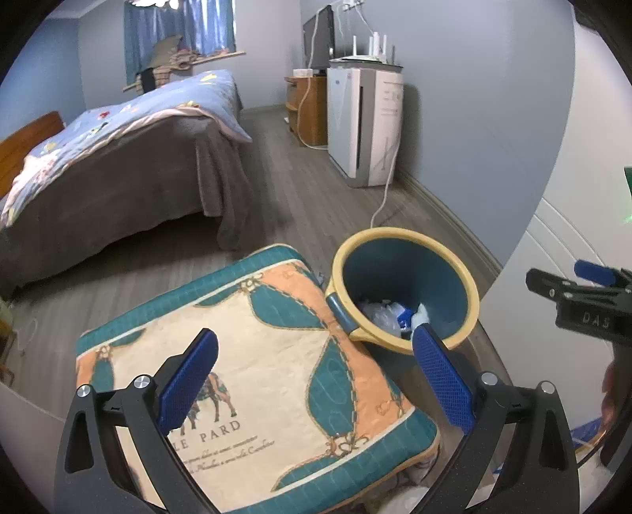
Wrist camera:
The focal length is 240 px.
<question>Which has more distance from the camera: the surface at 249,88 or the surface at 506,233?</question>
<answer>The surface at 249,88.</answer>
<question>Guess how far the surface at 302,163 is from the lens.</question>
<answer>132.5 centimetres.</answer>
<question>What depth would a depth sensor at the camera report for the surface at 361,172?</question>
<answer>106.1 centimetres.</answer>
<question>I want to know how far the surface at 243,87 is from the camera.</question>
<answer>236.5 centimetres.</answer>
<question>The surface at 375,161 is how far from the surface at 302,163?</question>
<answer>47.2 centimetres.</answer>
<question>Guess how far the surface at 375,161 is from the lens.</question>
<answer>103.0 centimetres.</answer>
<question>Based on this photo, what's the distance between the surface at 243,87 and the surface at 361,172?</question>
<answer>245.3 centimetres.</answer>
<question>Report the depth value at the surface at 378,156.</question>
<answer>101.4 centimetres.</answer>
